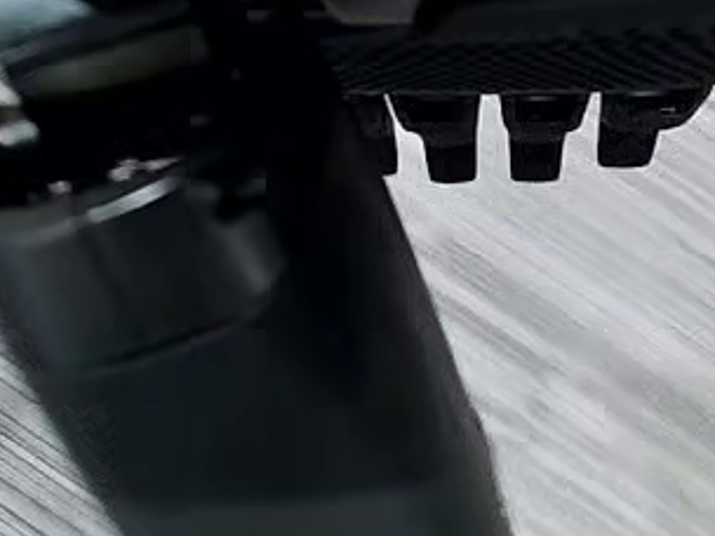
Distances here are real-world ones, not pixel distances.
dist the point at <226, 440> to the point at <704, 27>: 5.9 cm
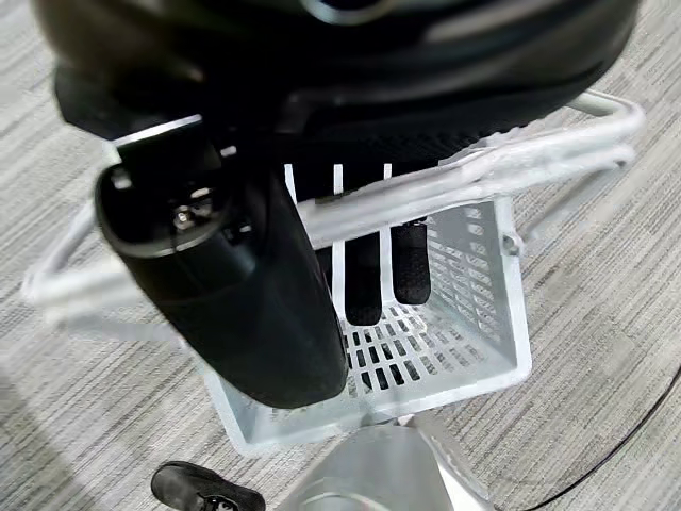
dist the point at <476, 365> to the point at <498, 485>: 46.9 cm
